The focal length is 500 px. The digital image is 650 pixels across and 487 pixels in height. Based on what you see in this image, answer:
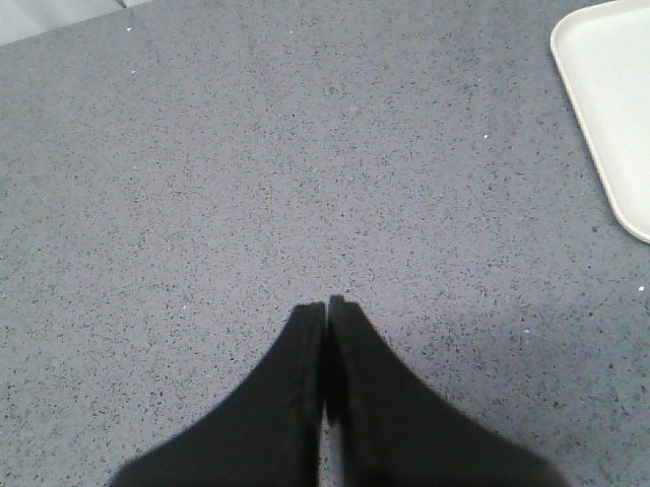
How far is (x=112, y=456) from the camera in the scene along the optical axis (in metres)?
0.367

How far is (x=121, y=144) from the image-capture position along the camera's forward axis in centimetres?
51.8

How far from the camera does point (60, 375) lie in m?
0.411

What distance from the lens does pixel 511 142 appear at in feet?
1.294

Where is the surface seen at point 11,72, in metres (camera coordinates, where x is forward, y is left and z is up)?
(0.634, 0.397, 0.188)

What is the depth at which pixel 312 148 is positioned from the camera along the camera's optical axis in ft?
1.466

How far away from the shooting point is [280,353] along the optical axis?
0.093 metres

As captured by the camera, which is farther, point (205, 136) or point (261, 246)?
point (205, 136)

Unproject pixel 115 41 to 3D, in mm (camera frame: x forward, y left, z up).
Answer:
(603, 253, 216)

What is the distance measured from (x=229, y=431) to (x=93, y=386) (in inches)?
15.18

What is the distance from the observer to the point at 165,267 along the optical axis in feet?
1.417

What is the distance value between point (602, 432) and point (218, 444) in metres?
0.302

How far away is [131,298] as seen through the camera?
16.79 inches

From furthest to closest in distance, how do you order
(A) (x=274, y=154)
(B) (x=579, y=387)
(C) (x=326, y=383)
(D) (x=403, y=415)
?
(A) (x=274, y=154)
(B) (x=579, y=387)
(C) (x=326, y=383)
(D) (x=403, y=415)

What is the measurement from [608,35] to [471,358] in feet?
0.955

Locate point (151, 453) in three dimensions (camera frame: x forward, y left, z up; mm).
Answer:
(63, 22, -29)

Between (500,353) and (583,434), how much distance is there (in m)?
0.063

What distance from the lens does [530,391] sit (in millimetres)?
312

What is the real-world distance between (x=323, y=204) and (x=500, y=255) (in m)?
0.145

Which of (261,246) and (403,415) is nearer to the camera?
(403,415)

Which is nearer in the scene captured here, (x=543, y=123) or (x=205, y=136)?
(x=543, y=123)

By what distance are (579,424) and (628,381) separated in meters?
0.039

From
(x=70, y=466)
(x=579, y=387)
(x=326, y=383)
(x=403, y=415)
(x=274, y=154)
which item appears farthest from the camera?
(x=274, y=154)
